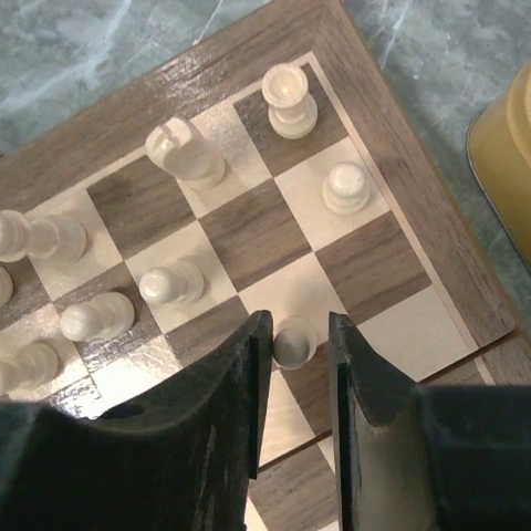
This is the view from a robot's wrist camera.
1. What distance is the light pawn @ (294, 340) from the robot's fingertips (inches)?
approx 0.2 in
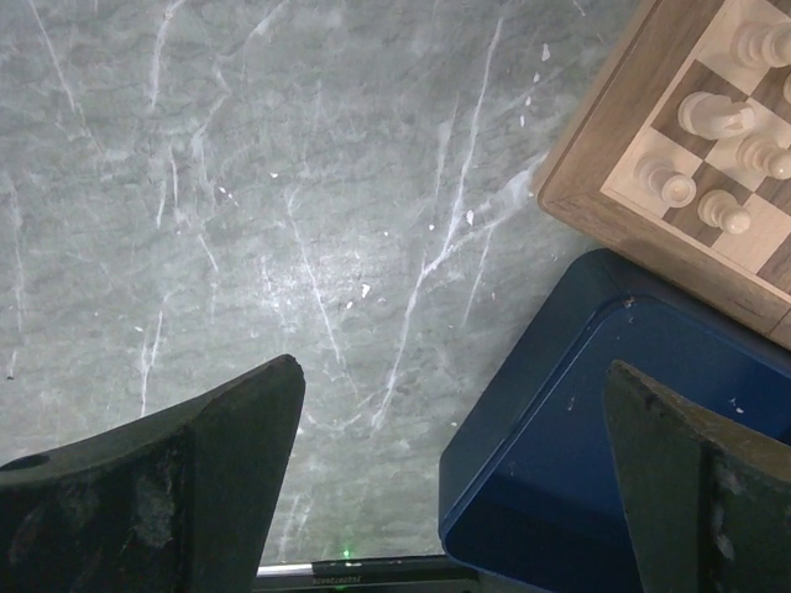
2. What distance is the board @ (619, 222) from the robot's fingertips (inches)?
approx 5.2 in
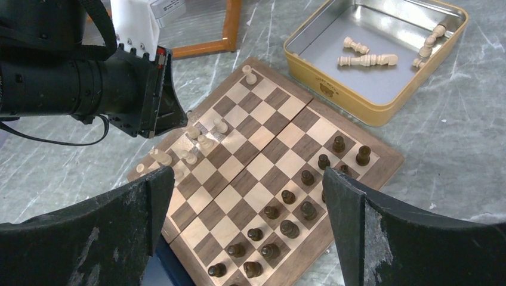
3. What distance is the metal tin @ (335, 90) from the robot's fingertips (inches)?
approx 10.1 in
